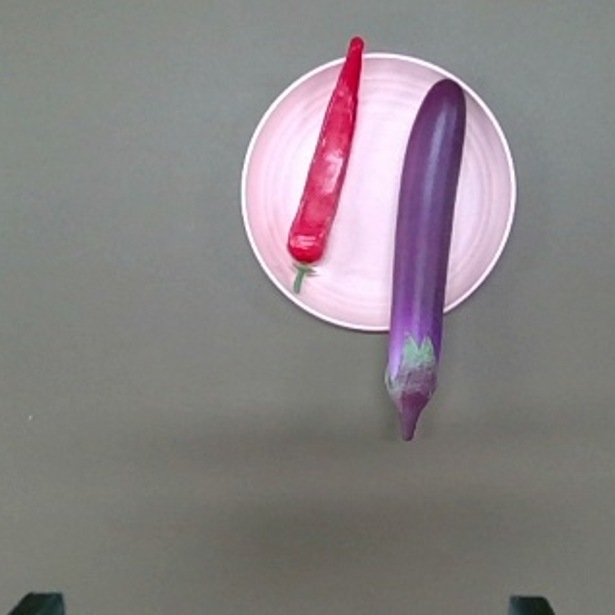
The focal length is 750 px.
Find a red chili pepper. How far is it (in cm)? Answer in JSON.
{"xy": [323, 184], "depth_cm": 54.0}
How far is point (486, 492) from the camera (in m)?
0.581
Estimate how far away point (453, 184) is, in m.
0.515
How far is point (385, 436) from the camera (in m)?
0.581
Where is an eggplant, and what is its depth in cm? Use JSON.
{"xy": [436, 142], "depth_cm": 50.5}
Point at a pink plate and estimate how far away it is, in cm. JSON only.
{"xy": [345, 291], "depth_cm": 56.6}
